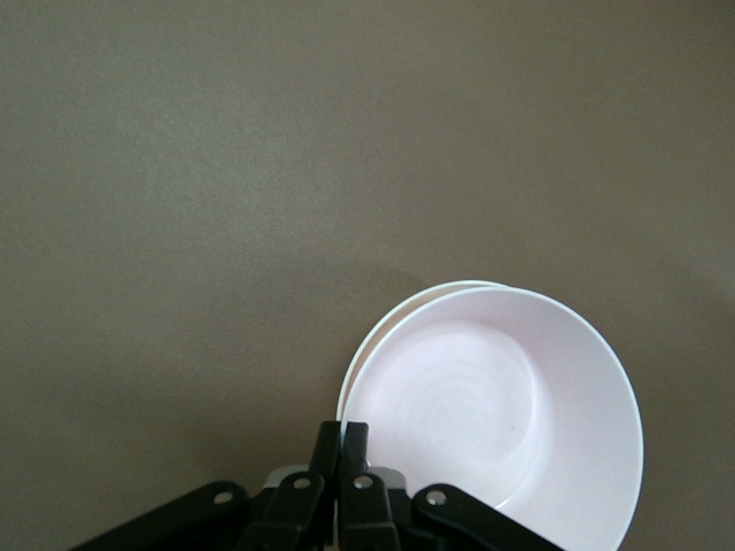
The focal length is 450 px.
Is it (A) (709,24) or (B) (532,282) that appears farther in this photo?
(A) (709,24)

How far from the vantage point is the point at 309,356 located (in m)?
0.218

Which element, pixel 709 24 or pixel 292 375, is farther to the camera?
pixel 709 24

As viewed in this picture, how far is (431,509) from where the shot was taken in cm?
10.5

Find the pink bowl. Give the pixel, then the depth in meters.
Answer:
(504,413), 0.204 meters

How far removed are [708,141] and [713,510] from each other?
0.227m

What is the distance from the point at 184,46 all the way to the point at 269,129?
0.055m

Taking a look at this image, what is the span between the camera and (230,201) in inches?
8.38

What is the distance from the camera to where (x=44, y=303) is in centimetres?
19.3

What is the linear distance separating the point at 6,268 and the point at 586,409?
0.254m

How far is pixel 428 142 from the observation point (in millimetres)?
237

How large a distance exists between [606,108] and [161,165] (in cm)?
25.0

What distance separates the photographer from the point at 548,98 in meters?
0.254

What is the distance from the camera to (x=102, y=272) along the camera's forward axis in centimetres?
19.9

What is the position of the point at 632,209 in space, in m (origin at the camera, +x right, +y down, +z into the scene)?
(0.156, -0.042, 0.264)

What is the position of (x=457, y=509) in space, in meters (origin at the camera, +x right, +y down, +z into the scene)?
(0.020, 0.054, 0.104)

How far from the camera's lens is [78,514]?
0.192 m

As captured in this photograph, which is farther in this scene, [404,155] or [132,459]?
[404,155]
